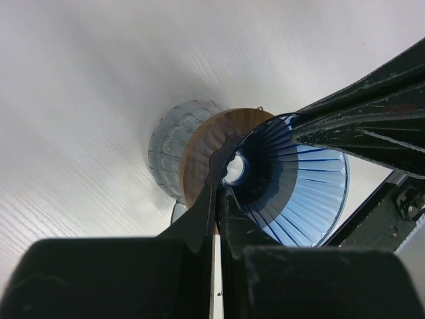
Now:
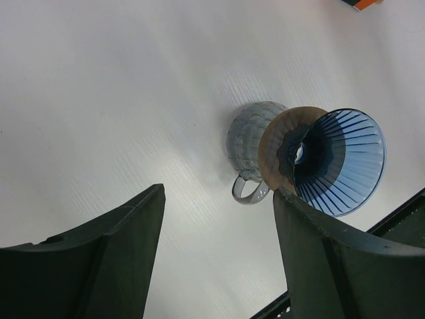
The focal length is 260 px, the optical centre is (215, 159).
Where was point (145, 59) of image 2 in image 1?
[9, 62]
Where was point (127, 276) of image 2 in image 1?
on the gripper
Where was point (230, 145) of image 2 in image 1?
[159, 167]
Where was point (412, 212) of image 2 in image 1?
[379, 203]
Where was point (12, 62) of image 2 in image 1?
out of view
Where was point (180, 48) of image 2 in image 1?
[66, 42]
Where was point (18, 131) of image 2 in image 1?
out of view
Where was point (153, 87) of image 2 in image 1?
[32, 102]
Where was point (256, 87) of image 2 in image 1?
[186, 86]
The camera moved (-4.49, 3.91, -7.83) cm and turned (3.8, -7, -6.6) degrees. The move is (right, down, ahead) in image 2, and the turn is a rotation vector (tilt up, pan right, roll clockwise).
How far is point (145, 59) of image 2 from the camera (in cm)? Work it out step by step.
In image 1: (9, 62)
Lens distortion: small
Corrected for the turn = (9, 62) rotated by (-3.8, 7, 6.6) degrees = (70, 69)
Parallax in x = 70 - 145 = -75 px
Pixels from centre = 70 - 215 = -145 px
Depth = (focal length × move right - pixels from centre × move ahead) / parallax = (260 × (-4.49) - (-145) × (-7.83)) / (-75) = (-1167.4 - 1135.35) / (-75) = -2302.75 / (-75) = 30.7 cm
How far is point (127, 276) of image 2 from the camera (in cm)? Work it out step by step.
In image 1: it moves with the camera, so can't triangulate
Depth ≈ 9.2 cm
